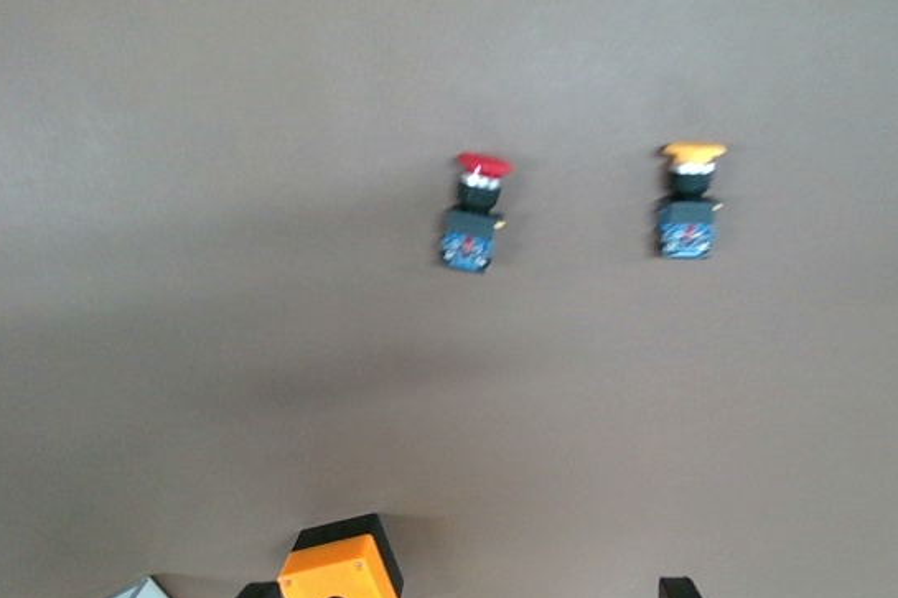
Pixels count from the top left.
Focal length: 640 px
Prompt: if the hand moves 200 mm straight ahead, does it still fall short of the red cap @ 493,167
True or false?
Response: True

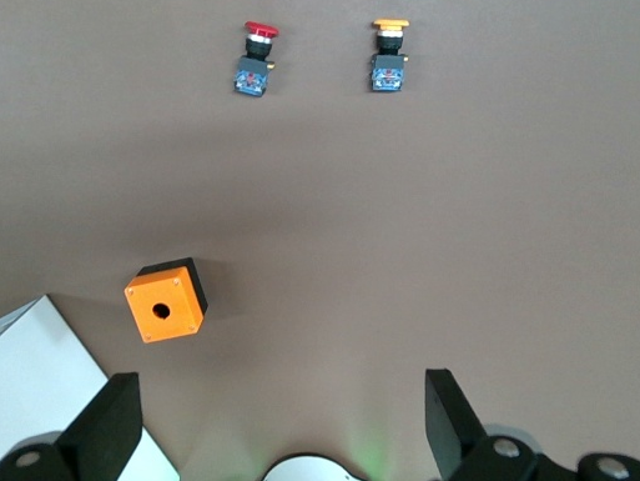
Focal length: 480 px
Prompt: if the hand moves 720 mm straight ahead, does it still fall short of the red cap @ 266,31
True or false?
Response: False

